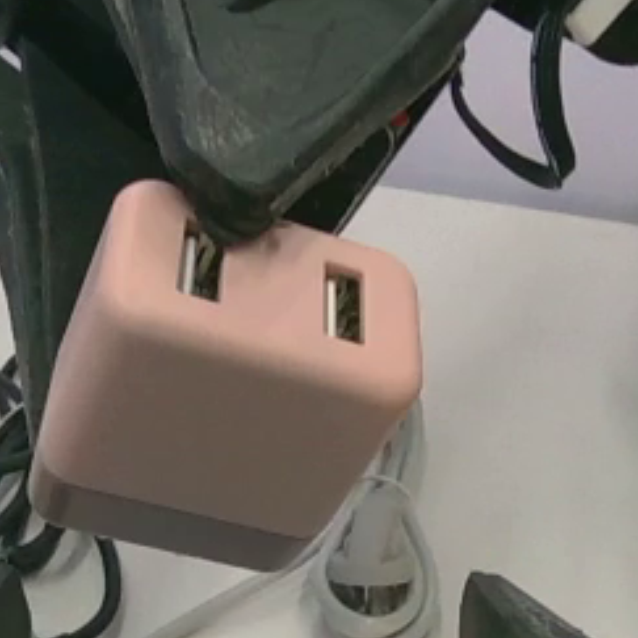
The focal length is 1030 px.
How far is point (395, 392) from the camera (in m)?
0.12
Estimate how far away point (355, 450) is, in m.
0.12
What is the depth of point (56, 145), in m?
0.19
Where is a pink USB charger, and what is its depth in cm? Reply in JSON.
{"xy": [229, 371], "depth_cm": 11.3}
